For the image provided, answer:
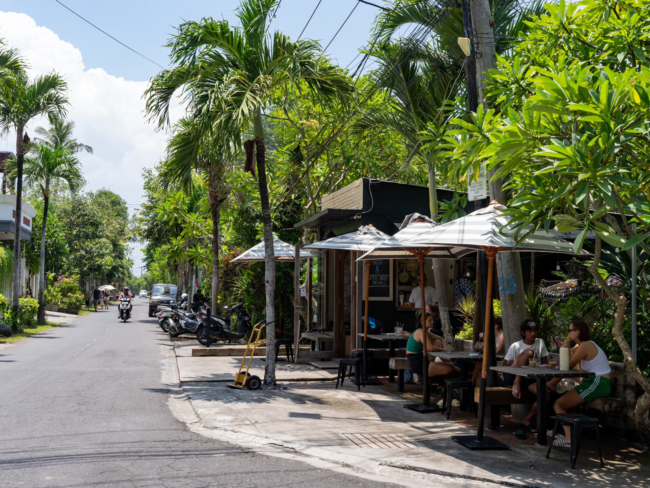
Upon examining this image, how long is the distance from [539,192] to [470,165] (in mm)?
1600

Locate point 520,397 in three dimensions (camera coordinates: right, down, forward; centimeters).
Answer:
(236, 185, 686)

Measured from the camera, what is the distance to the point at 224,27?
31.6 feet

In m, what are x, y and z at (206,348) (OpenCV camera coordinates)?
(-3.00, 2.65, 14.26)

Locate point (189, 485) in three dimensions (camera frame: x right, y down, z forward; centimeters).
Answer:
(-117, 208, 484)

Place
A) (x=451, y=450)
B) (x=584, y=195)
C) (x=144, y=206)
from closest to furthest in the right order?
(x=584, y=195), (x=451, y=450), (x=144, y=206)

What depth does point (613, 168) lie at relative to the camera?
4482 mm

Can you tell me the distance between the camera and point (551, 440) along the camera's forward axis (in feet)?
21.7

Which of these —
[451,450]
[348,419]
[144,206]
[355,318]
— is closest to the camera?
[451,450]

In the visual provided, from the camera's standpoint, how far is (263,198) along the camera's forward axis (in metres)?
9.97

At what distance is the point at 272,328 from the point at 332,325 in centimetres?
463

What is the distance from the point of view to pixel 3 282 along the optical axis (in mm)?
22646

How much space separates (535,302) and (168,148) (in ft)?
23.5

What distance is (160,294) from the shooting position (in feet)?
109

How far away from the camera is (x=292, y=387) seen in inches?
396

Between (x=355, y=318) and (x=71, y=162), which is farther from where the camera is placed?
(x=71, y=162)

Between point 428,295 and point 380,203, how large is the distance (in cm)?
235

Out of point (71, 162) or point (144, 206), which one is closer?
point (71, 162)

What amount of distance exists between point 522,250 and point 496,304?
4.35 metres

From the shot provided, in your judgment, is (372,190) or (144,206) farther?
(144,206)

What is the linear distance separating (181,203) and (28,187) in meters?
7.59

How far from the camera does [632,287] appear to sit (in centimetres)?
681

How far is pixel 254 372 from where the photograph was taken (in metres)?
11.4
